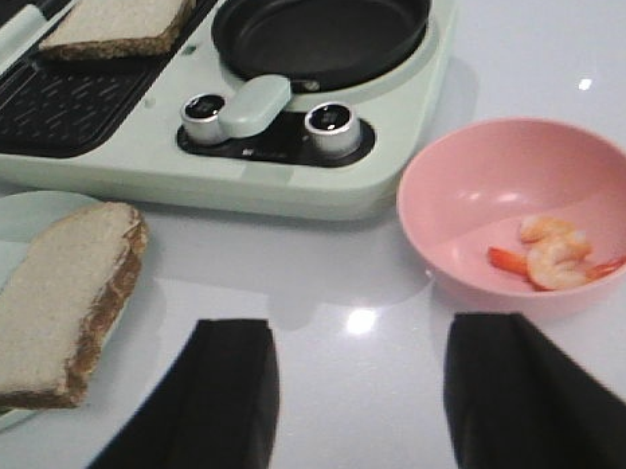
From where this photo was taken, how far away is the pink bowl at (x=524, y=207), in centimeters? 39.9 cm.
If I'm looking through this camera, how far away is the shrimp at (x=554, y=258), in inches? 14.1 in.
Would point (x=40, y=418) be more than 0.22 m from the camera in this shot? Yes.
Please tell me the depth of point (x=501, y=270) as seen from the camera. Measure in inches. 14.9 in.
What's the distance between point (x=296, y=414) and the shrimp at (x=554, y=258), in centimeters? 16.1 cm.
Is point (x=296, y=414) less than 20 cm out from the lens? No.
